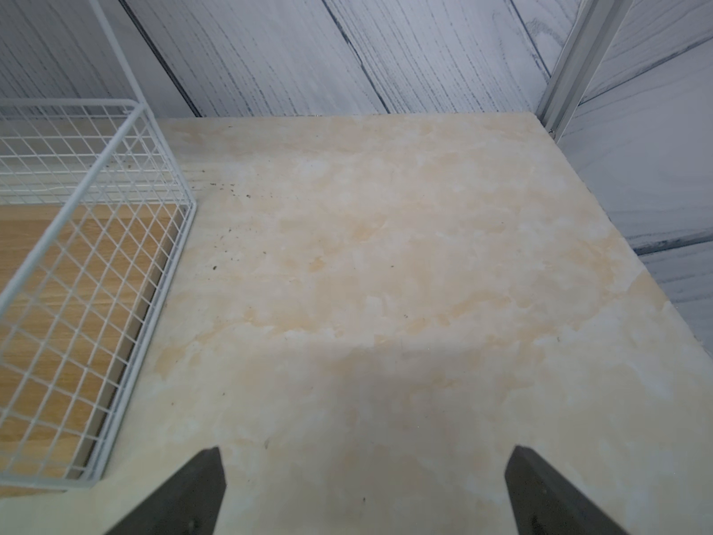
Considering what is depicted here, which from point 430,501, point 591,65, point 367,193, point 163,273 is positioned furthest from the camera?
point 591,65

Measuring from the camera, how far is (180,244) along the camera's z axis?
0.23 m

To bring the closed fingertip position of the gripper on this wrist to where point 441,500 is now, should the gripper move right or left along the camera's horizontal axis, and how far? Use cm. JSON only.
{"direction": "right", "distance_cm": 3.7}

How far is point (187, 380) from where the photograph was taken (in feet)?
0.56

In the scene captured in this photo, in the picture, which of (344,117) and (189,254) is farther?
(344,117)

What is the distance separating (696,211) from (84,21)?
0.58 meters

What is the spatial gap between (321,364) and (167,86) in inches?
13.77

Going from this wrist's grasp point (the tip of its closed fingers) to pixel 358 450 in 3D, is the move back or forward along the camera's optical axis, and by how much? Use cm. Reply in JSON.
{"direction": "forward", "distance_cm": 5.9}

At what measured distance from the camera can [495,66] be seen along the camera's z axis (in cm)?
34.6

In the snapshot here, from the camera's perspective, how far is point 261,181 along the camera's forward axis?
0.28 metres

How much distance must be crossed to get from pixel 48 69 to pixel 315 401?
43.6 centimetres

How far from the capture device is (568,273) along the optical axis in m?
0.22

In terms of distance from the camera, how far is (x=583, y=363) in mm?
179

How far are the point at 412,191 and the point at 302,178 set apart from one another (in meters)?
0.10

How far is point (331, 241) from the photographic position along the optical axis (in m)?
0.24

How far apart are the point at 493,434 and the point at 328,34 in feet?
1.22

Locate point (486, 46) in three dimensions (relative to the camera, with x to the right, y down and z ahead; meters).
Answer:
(0.144, -0.225, 0.334)

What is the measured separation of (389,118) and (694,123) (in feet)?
0.90

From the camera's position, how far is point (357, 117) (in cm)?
35.3

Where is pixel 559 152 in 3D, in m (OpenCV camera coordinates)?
(0.219, -0.115, 0.320)

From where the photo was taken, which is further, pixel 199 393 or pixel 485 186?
pixel 485 186

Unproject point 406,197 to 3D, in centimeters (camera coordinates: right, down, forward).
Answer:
(4.5, -5.6, 26.7)

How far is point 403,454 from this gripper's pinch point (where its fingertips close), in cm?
7.1

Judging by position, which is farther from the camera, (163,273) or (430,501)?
(163,273)

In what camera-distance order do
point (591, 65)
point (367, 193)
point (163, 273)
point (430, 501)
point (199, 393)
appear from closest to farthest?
point (430, 501) < point (199, 393) < point (163, 273) < point (367, 193) < point (591, 65)

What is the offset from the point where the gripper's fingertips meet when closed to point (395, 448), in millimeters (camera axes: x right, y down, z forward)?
(16, 33, 59)

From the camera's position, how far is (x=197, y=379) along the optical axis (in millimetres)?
172
